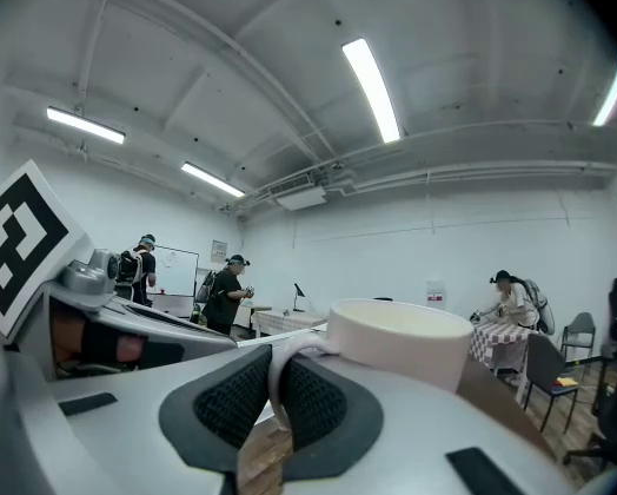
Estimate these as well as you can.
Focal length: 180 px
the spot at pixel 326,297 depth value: 3.17 metres
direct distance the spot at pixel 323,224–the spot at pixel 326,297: 1.43 metres
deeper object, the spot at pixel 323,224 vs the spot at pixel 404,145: The spot at pixel 323,224
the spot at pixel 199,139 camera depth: 2.42 metres
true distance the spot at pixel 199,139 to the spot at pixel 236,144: 0.63 metres
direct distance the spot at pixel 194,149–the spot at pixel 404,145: 3.38 metres
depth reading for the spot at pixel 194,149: 2.50 metres
